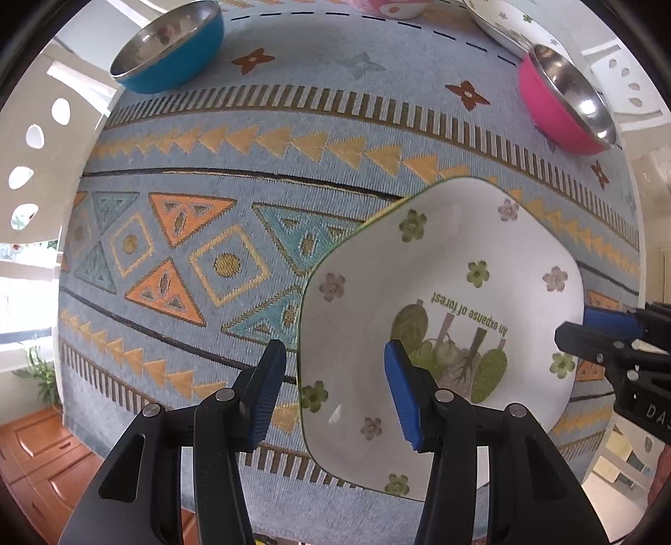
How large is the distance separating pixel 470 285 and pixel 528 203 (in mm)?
103

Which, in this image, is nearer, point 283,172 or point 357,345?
point 357,345

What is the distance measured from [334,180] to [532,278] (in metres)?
0.143

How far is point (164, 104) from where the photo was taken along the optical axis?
16.7cm

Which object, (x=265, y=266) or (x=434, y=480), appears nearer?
(x=434, y=480)

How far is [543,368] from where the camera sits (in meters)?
0.124

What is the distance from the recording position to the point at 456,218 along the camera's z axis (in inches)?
4.76

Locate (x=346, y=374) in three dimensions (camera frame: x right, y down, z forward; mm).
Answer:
(6, 46, 121)

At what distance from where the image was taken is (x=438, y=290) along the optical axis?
5.36 inches

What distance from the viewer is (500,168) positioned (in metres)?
0.160

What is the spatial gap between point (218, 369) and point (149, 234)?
118 millimetres

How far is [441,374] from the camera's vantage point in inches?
5.32

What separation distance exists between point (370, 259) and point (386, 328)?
1.57 inches

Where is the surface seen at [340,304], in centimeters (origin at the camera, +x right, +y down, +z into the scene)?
(0.3, 1.1, 11.8)

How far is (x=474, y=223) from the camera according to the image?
122mm

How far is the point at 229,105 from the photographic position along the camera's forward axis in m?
0.165

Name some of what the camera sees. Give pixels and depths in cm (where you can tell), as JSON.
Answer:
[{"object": "white square plate", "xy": [453, 268], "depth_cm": 13.5}, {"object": "pink steel-lined bowl", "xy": [562, 100]}, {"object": "patterned tablecloth", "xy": [251, 125], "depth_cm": 16.4}, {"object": "blue steel-lined bowl", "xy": [167, 45]}]

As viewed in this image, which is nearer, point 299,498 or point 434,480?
point 434,480
